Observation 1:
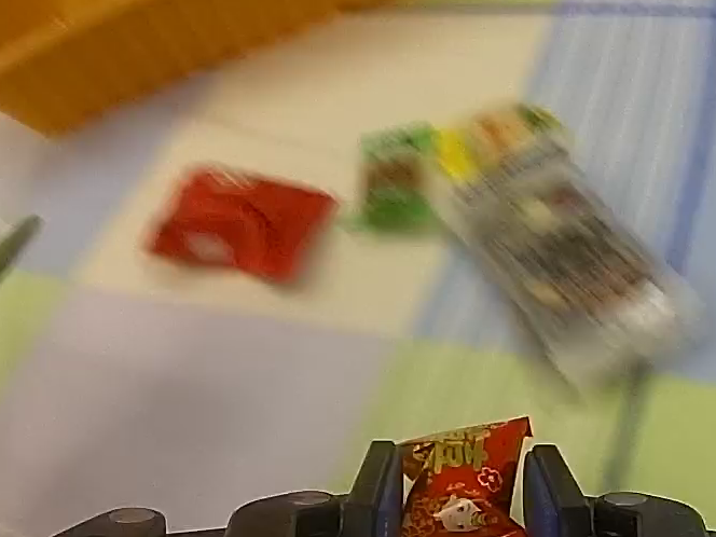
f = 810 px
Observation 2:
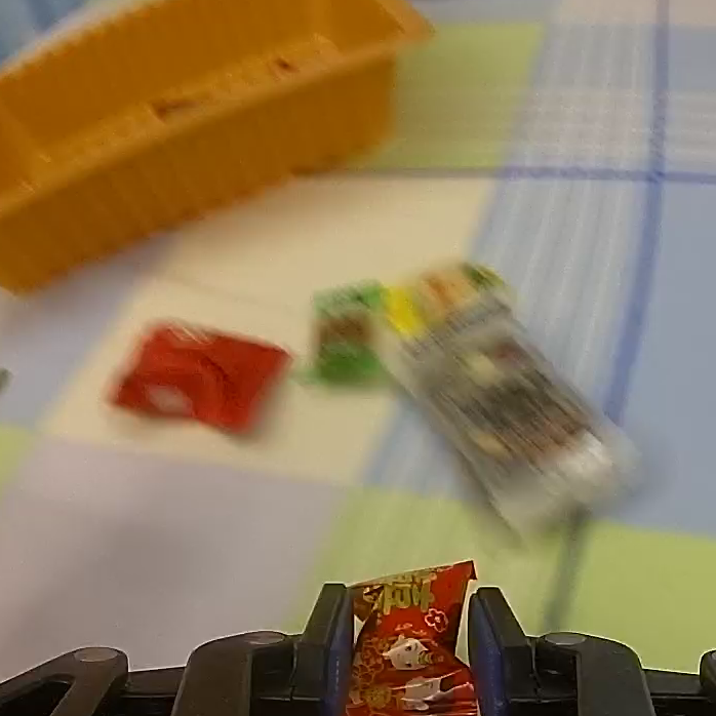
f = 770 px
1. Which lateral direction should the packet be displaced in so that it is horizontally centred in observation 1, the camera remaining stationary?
left
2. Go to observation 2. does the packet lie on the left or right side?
right
